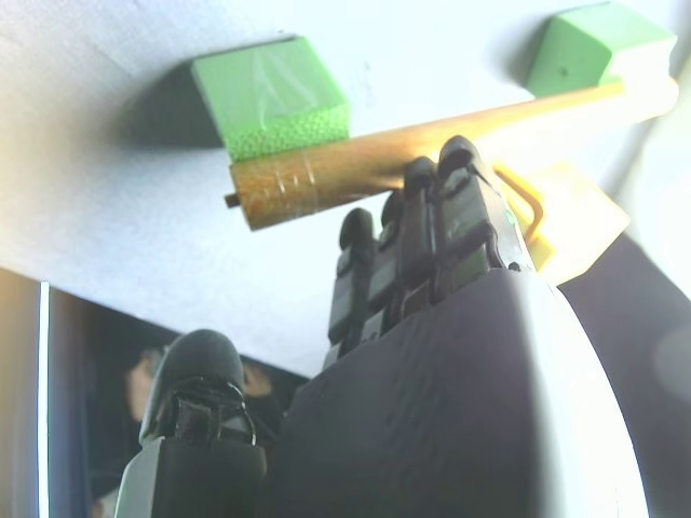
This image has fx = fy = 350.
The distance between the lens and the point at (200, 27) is 17.1 cm.
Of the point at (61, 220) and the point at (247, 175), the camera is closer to the point at (247, 175).
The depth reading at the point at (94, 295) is 26.7 cm.
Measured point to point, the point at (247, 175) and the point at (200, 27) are 9.2 cm apart.
